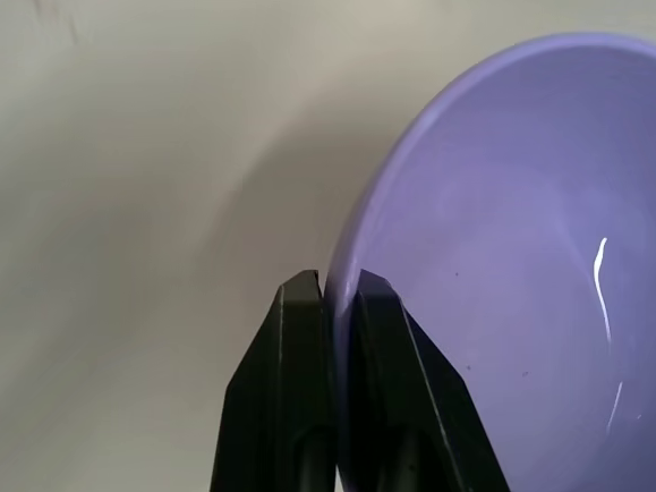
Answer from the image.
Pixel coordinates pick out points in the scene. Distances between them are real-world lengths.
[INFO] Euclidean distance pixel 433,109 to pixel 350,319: 3.9 cm
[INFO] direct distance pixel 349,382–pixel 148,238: 9.7 cm
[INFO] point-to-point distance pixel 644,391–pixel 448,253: 8.2 cm
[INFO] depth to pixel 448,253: 12.5 cm
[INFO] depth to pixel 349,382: 7.4 cm
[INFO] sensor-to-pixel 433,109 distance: 7.8 cm
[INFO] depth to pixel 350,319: 7.5 cm
